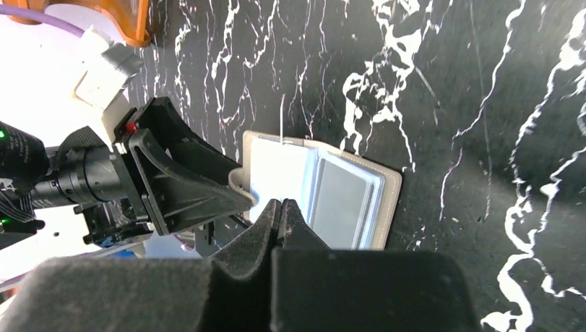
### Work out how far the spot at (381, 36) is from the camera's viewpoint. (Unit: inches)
That's 8.9 inches.

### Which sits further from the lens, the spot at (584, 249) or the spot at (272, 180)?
My answer is the spot at (272, 180).

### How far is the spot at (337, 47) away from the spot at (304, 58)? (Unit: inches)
I get 1.5 inches.

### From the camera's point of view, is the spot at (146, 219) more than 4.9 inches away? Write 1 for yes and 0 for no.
1

